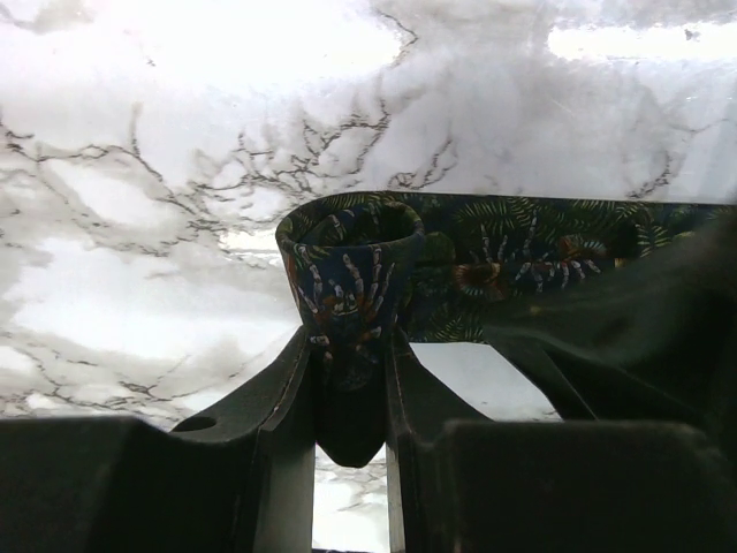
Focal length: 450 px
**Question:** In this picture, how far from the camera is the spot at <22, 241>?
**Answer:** 7.4 in

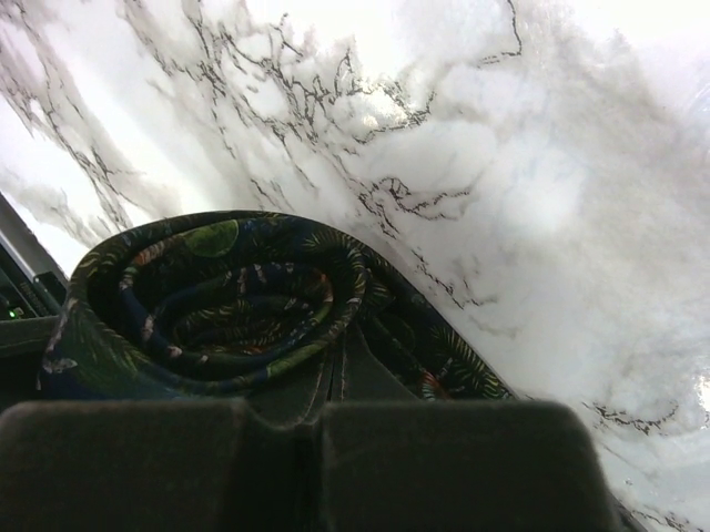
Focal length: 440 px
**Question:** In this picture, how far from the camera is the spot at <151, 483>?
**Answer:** 1.2 in

